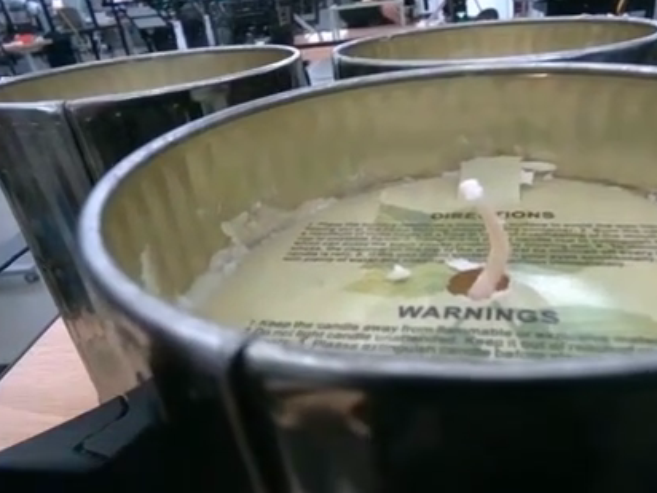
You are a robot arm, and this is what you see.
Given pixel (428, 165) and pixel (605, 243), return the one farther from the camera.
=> Pixel (428, 165)
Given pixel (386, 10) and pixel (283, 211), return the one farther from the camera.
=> Pixel (386, 10)
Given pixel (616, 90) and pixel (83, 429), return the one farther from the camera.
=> Pixel (616, 90)
